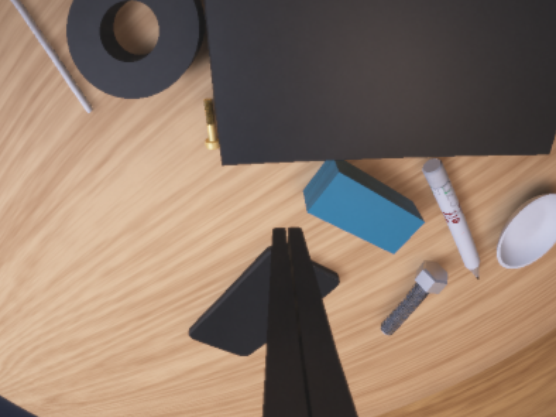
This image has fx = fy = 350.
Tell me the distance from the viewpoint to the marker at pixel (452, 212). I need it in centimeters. 22.5 cm.
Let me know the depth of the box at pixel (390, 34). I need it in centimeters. 12.5 cm.
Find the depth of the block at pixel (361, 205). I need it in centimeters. 20.5 cm.
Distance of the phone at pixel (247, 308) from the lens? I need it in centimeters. 28.3 cm.
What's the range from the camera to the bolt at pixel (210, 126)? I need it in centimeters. 18.9 cm.
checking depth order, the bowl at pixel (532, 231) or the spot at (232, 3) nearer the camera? The spot at (232, 3).
